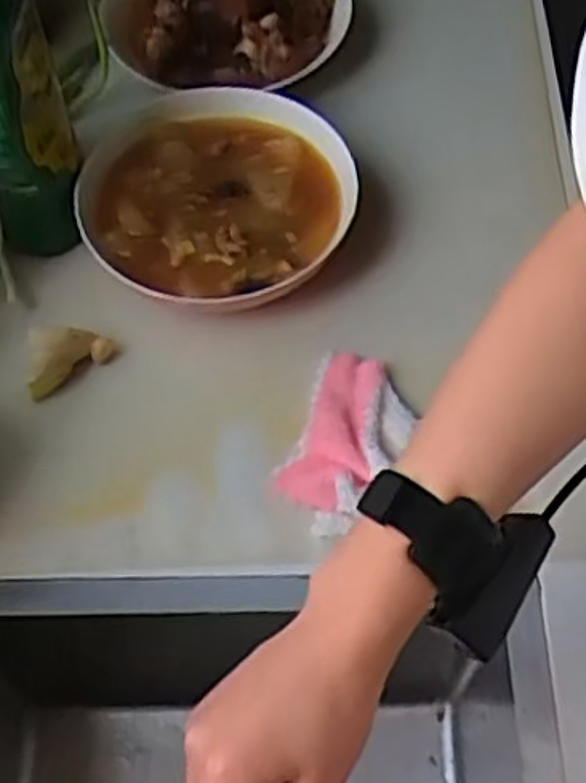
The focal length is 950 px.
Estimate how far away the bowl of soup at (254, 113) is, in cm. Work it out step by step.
Edges: (75, 198), (359, 198)
Real size: about 21.7 cm
Size in pixels = 359 - 75 = 284 px
Distance = focal length * real size / size in pixels = 950 * 21.7 / 284 = 72.6 cm
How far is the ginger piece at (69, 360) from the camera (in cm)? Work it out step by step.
Edges: (28, 393), (117, 341)
Real size: about 7.2 cm
Size in pixels = sqrt((117 - 28)^2 + (393 - 341)^2) = 103 px
Distance = focal length * real size / size in pixels = 950 * 7.2 / 103 = 66.4 cm
